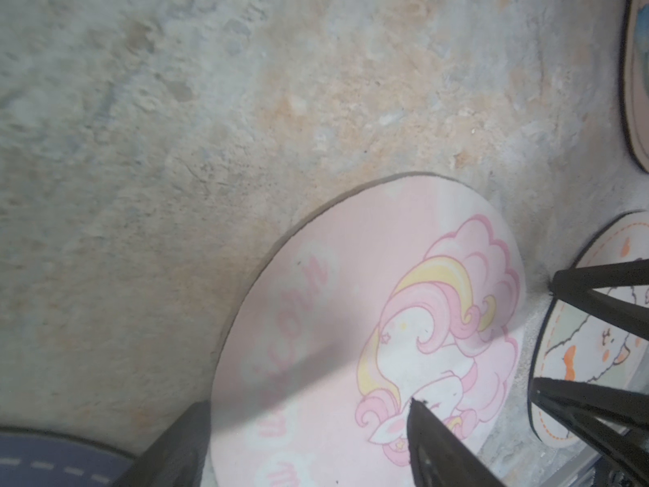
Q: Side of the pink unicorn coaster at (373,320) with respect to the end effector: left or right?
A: For the pink unicorn coaster at (373,320), it's right.
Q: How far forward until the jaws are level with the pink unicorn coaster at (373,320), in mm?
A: 27 millimeters forward.
